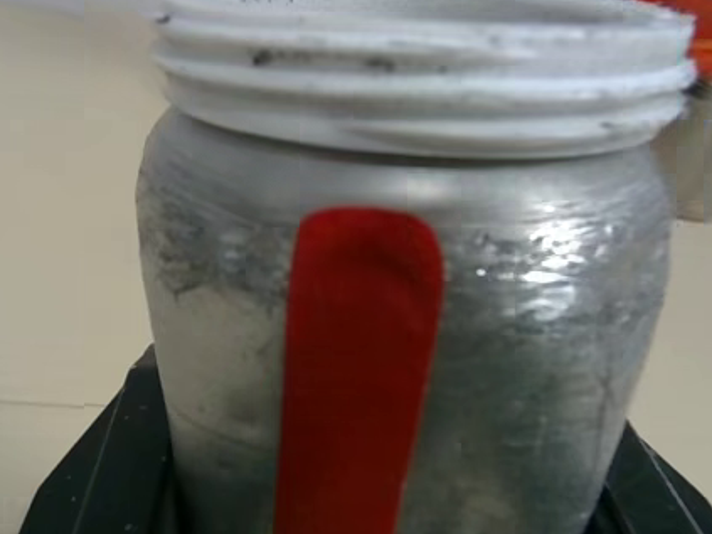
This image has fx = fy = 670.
### Distance of the spot at 204,440 from the lens?
0.058 m

### Camera-to-spot at 297,122 range?
0.053 m

### From the camera, how far is the spot at 209,223?
0.055 m

### distance camera the spot at 598,529
0.062 m

### If you stretched a string from the spot at 297,122 straight to the spot at 209,223, how long would it be?
0.011 m

### Distance between the spot at 600,236 and the spot at 204,440 please
0.039 m

### From the camera, how far is the spot at 223,307?
0.055 m

